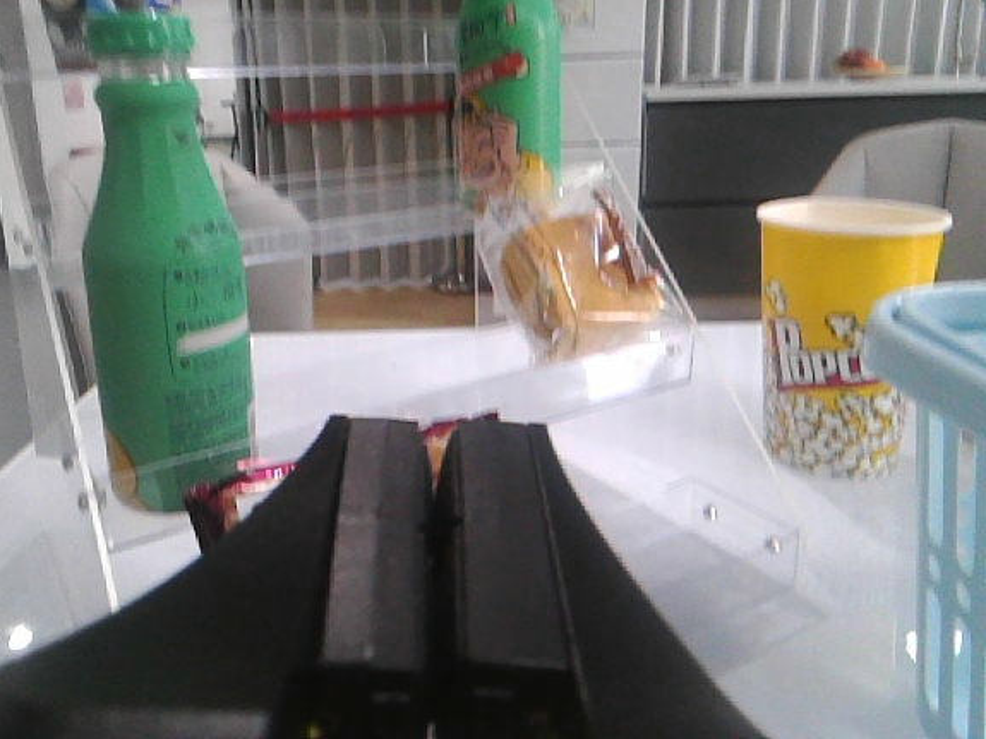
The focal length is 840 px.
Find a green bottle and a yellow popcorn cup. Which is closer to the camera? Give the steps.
Green bottle: at (162, 318), depth ≈ 34.4 cm
Yellow popcorn cup: at (844, 336), depth ≈ 55.6 cm
Compare the depths: 34.4 < 55.6
Closer to the camera: green bottle
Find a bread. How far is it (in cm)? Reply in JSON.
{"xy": [577, 278], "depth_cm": 46.2}
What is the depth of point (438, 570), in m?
0.086
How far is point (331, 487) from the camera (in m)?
0.098
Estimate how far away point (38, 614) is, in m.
0.465
